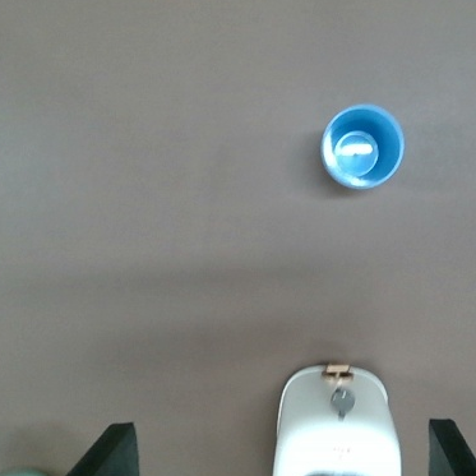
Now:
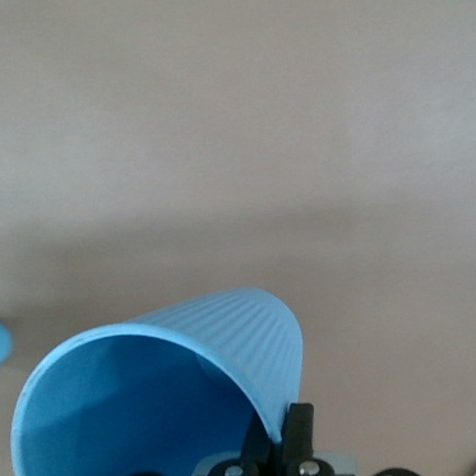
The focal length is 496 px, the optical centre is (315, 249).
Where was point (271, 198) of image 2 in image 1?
[116, 149]
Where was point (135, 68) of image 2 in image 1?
[0, 31]
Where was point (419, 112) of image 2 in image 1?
[237, 84]
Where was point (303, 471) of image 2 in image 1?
on the gripper
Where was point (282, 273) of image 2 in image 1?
[125, 214]
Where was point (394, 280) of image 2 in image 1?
[218, 221]
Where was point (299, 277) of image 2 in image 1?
[139, 217]
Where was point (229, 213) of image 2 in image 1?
[80, 161]
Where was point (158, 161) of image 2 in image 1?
[19, 113]
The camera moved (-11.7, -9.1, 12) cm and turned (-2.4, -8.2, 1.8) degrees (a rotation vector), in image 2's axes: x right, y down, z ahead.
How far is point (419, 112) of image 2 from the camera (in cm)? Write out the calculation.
Same point in image 1: (237, 84)
Lens distortion: small
With the camera's turn undone = (237, 84) rotated by (2.4, 8.2, -1.8) degrees = (303, 64)
Disparity in x = 303 - 419 = -116 px
Pixels from centre = 303 - 315 = -12 px
Depth = (focal length × move right - pixels from centre × move ahead) / disparity = (496 × (-11.7) - (-12) × 12) / (-116) = (-5803.2 - (-144)) / (-116) = -5659.2 / (-116) = 48.8 cm
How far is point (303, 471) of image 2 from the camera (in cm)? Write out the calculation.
Same point in image 1: it moves with the camera, so can't triangulate
Depth ≈ 11.6 cm
